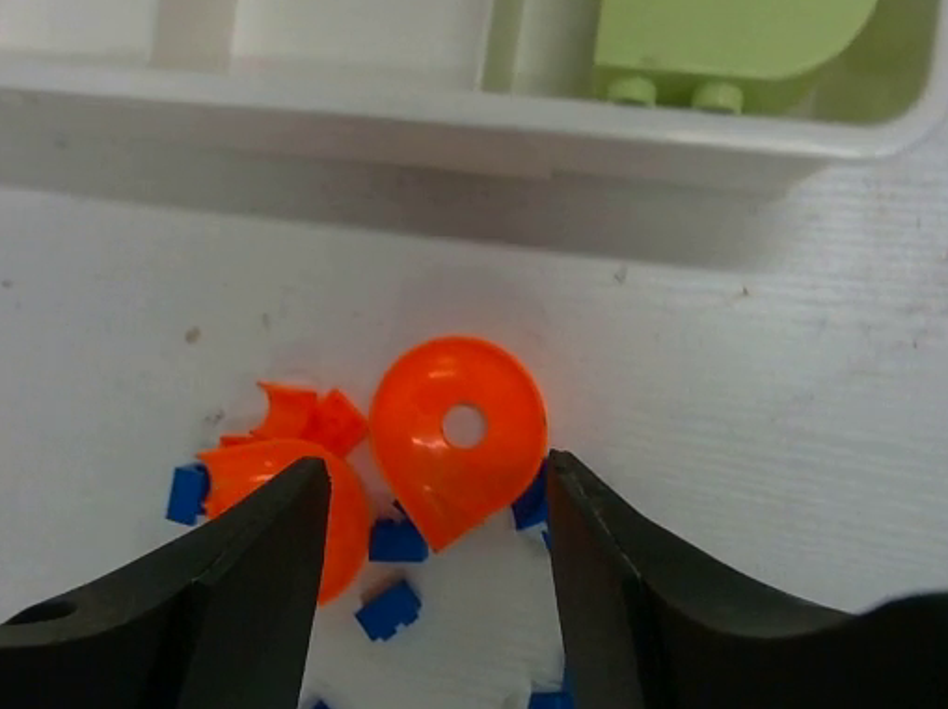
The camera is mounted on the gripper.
Right now, the orange rounded plastic brick located at (447,486) is 0.049 m from the gripper tips.
